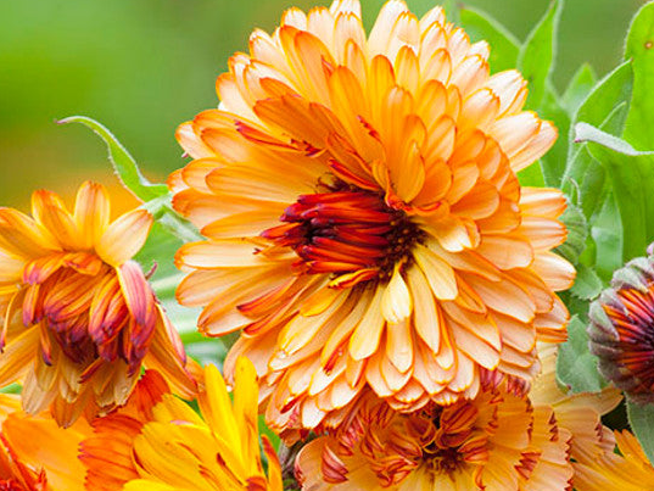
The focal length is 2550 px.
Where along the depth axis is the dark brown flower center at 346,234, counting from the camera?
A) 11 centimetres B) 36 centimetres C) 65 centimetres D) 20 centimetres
B
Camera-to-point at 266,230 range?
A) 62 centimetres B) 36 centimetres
B
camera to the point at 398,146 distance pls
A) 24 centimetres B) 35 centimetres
B
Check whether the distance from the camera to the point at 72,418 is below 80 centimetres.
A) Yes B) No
A
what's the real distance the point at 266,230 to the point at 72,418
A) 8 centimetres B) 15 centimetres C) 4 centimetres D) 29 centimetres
C
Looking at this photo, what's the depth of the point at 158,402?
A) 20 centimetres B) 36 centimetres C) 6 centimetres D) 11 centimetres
B
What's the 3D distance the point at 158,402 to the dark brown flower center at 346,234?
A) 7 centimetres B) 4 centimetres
B
